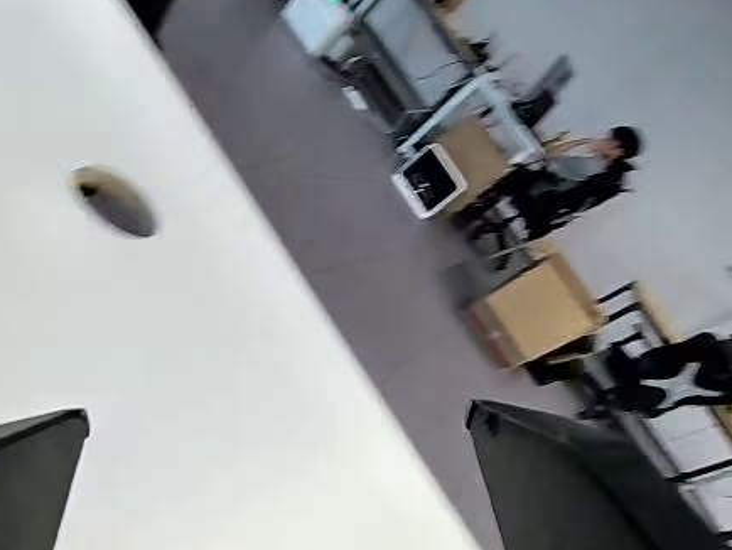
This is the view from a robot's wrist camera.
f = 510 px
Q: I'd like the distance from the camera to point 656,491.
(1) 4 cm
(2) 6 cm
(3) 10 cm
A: (2)
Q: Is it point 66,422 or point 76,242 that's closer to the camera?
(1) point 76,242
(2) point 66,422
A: (2)
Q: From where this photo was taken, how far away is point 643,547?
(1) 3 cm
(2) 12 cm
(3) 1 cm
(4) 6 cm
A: (4)
